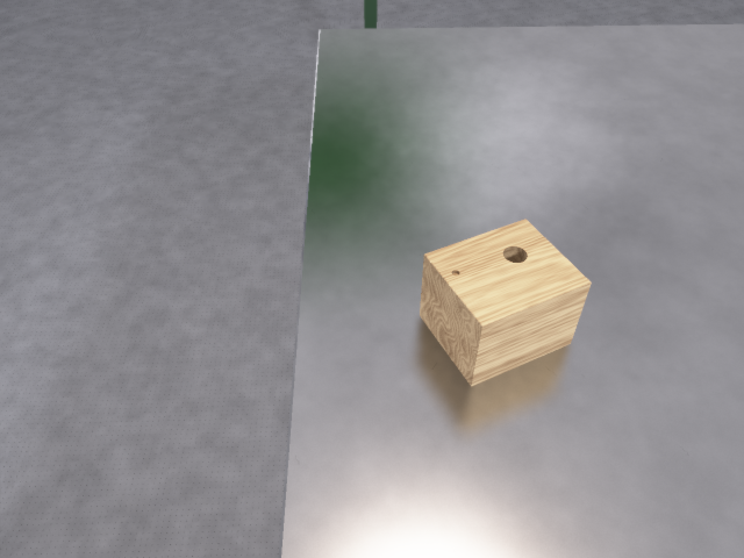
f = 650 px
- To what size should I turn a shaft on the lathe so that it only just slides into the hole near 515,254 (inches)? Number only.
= 0.7
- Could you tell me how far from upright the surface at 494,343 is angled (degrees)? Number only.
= 0
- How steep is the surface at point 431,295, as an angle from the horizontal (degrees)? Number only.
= 90
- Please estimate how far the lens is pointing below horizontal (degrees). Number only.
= 45
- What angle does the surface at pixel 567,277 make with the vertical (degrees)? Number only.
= 90
